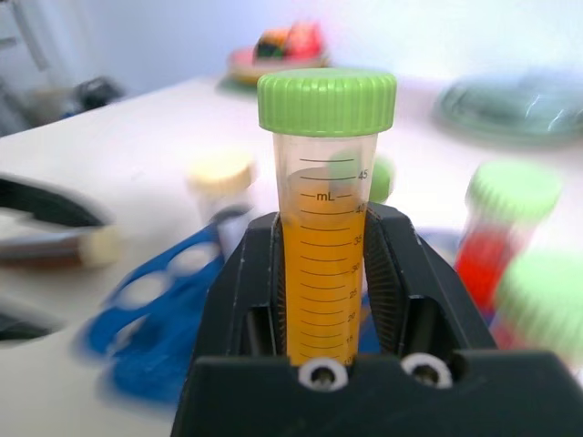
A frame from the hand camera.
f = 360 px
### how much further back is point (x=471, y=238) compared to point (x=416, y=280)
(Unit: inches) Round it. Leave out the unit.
4

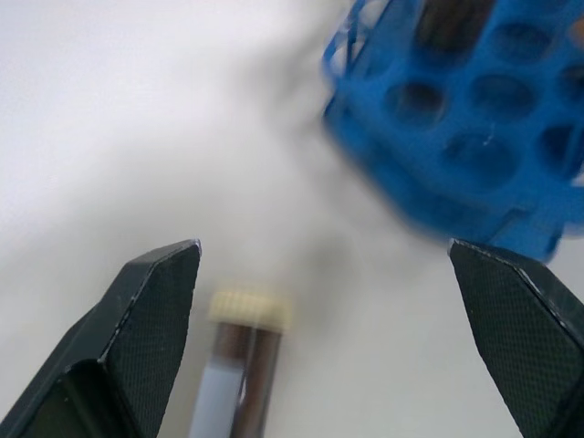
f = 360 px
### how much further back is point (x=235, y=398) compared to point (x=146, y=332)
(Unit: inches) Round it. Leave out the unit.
2

